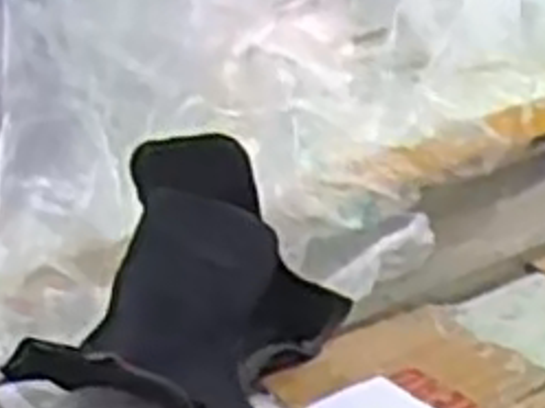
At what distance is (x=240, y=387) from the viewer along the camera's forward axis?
37.01 inches

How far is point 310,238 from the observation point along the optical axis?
1106 mm

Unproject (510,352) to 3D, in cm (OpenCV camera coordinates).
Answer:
(17.0, 10.6, 94.8)

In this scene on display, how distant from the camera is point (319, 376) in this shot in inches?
37.68

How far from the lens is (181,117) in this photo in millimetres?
1176

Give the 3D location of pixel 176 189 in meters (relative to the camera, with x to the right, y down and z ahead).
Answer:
(-0.067, -0.010, 0.978)

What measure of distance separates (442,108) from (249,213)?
1.244 feet

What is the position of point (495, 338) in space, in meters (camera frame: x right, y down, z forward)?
(0.167, 0.101, 1.000)

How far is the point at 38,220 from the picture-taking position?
1091mm

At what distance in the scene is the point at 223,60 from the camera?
1254 mm

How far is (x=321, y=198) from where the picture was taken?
1.146 m

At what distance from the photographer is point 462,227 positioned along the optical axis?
1263mm

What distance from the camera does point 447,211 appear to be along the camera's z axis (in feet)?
4.274

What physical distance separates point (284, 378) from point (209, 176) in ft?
0.500

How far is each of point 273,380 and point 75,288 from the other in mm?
195
